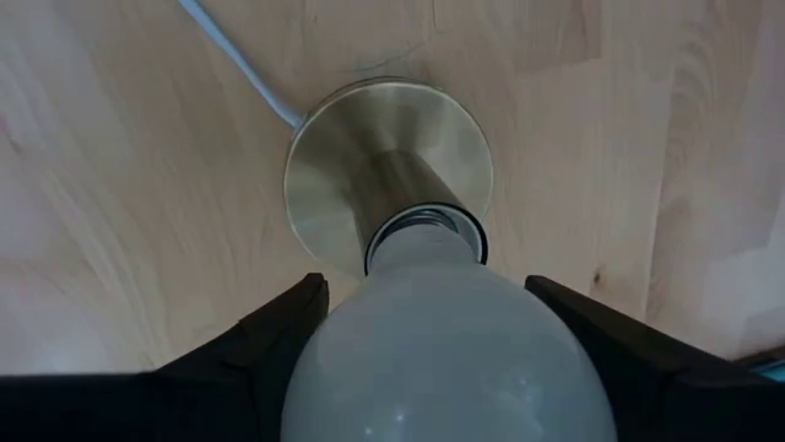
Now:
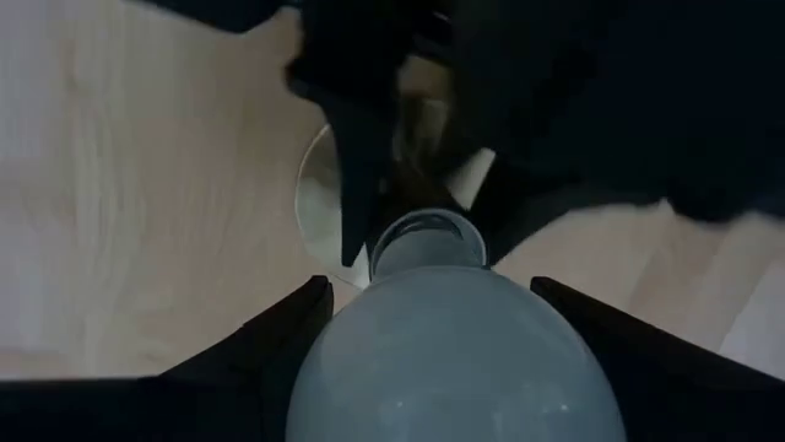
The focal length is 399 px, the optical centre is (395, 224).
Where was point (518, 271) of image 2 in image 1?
[529, 148]
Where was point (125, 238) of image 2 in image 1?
[140, 268]
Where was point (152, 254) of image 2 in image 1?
[170, 273]
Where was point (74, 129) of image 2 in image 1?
[41, 186]
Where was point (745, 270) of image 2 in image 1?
out of view
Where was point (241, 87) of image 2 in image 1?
[164, 77]
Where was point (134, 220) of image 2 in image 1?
[138, 248]
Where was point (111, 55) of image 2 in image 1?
[31, 100]
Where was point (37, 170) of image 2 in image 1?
[33, 237]
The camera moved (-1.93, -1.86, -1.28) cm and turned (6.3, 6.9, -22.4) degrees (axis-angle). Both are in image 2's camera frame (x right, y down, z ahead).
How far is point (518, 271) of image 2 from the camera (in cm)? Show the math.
Same point in image 1: (529, 148)
Lens distortion: small
Corrected for the turn = (529, 148) rotated by (-6.3, -6.9, 22.4) degrees = (487, 239)
Parallax in y = 239 - 271 = -32 px
Pixels from centre = 239 - 224 = 15 px
Depth = (focal length · move down - pixels from centre · move ahead) / parallax = (399 · (-1.86) - 15 · (-1.28)) / (-32) = (-742.14 - (-19.2)) / (-32) = -722.94 / (-32) = 22.6 cm
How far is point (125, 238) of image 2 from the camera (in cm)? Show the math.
Same point in image 1: (140, 268)
Lens distortion: small
Corrected for the turn = (140, 268) rotated by (-6.3, -6.9, 22.4) degrees = (60, 197)
Parallax in x = 60 - 125 = -65 px
Pixels from centre = 60 - 395 = -335 px
Depth = (focal length · move right - pixels from centre · move ahead) / parallax = (399 · (-1.93) - (-335) · (-1.28)) / (-65) = (-770.07 - 428.8) / (-65) = -1198.87 / (-65) = 18.4 cm
